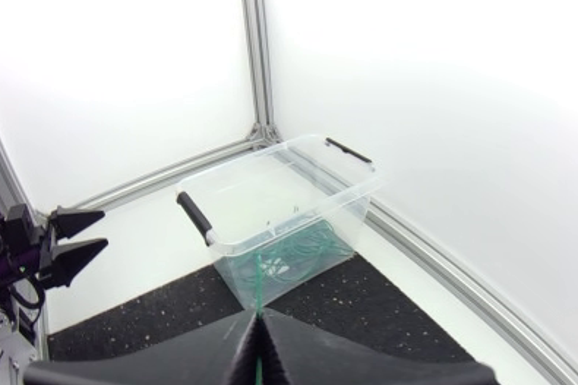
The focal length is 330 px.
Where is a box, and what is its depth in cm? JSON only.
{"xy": [274, 207], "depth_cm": 63.2}
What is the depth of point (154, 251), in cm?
67.3
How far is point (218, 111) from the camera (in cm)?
87.7
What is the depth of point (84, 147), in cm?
73.4
